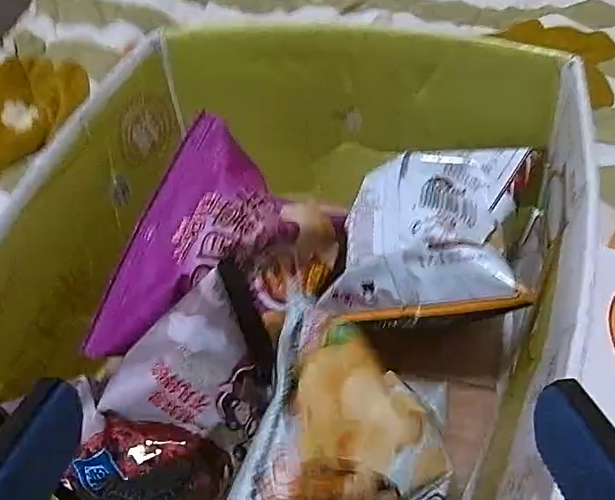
**Question:** How far from the camera would you say the surface at (598, 361) is?
**Answer:** 24.6 centimetres.

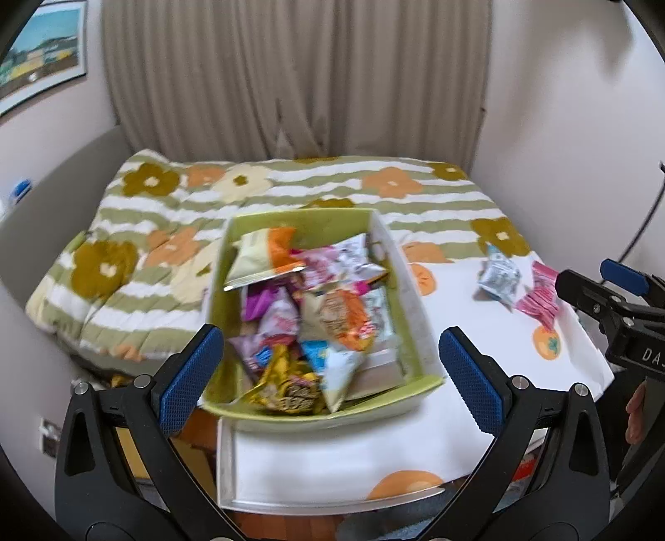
**Question:** How far from the camera would you say the bed @ (124, 233) is?
**Answer:** 73.7 centimetres.

